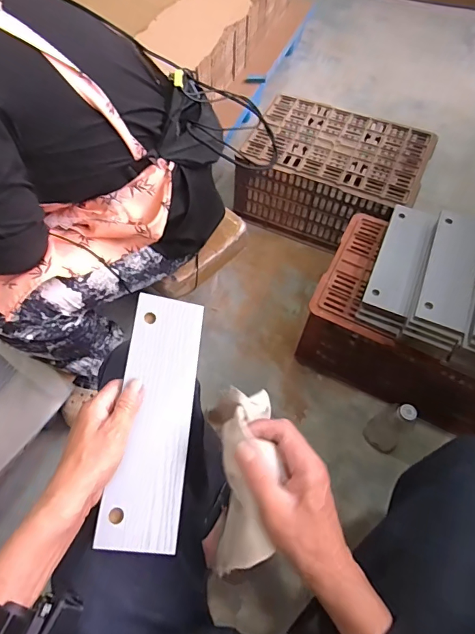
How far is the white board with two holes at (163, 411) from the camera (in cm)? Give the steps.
Edge pixels: (175, 300), (134, 552)
Actual size ≈ 28.4 cm
Size in the image = √((175 − 134)² + (552 − 300)²) = 255 px
Focal length ≈ 420 px
Distance from the camera = focal length × actual size / size in the image = 420 × 28.4 / 255 = 46.8 cm
